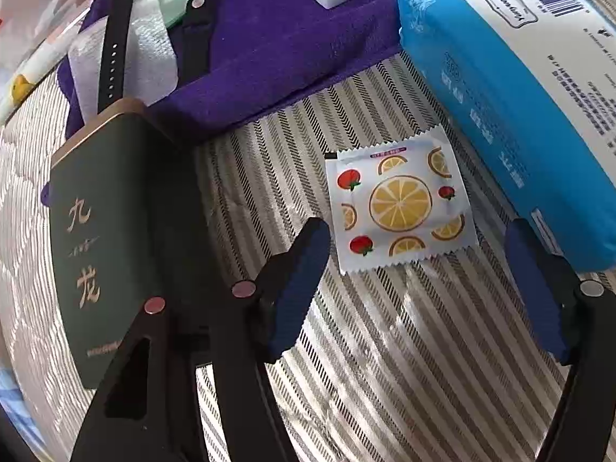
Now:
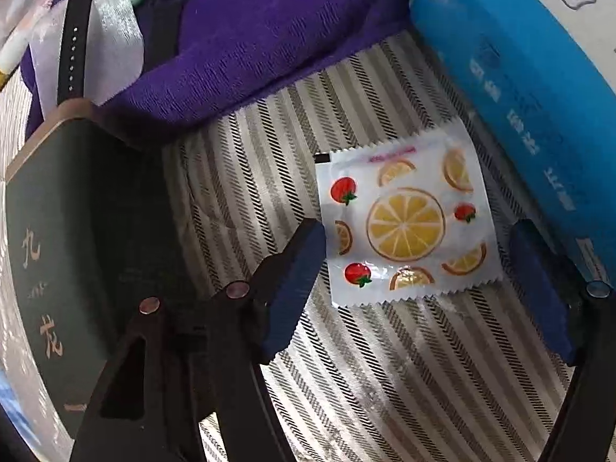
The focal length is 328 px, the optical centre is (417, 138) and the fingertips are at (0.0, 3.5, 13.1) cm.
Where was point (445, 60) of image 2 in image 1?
[426, 76]
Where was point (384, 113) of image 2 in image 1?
[381, 120]
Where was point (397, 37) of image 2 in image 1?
[391, 59]
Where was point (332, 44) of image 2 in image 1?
[339, 65]
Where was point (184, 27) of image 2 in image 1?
[213, 51]
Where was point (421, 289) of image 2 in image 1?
[414, 253]
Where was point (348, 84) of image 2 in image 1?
[351, 97]
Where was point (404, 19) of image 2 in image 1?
[396, 45]
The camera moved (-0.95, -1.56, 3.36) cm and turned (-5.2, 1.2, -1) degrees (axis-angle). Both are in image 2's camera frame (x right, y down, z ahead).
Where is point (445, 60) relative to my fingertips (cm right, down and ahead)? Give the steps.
In image 1: (426, 76)
Lens distortion: small
Corrected for the turn = (426, 76) rotated by (5.2, -1.2, 1) degrees = (421, 45)
Shift in x = 421 - 445 = -24 px
Pixels from centre = 421 - 417 = 4 px
Depth = (focal length * move right - pixels from centre * move ahead) / shift = (328 * (-0.95) - 4 * 3.36) / (-24) = (-311.6 - 13.44) / (-24) = -325.04 / (-24) = 13.5 cm
Right of the camera = (x - centre x) * depth / focal length = (445 - 417) * 13.5 / 328 = 1.2 cm
Down from the camera = (y - centre y) * depth / focal length = (60 - 138) * 13.5 / 328 = -3.2 cm
From the fingertips = (right, down, depth) - fingertips = (1.2, -3.2, 13.5) - (0.0, 3.5, 13.1) = (1.2, -6.7, 0.4) cm
Between the fingers? no
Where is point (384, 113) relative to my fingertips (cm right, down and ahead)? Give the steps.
In image 1: (381, 120)
Lens distortion: small
Corrected for the turn = (381, 120) rotated by (5.2, -1.2, 1) degrees = (374, 89)
Shift in y = 89 - 113 = -24 px
Pixels from centre = 89 - 138 = -49 px
Depth = (focal length * move down - pixels from centre * move ahead) / shift = (328 * (-1.56) - (-49) * 3.36) / (-24) = (-511.68 - (-164.64)) / (-24) = -347.04 / (-24) = 14.5 cm
Right of the camera = (x - centre x) * depth / focal length = (384 - 417) * 14.5 / 328 = -1.5 cm
Down from the camera = (y - centre y) * depth / focal length = (113 - 138) * 14.5 / 328 = -1.1 cm
From the fingertips = (right, down, depth) - fingertips = (-1.5, -1.1, 14.5) - (0.0, 3.5, 13.1) = (-1.5, -4.6, 1.4) cm
Between the fingers? no
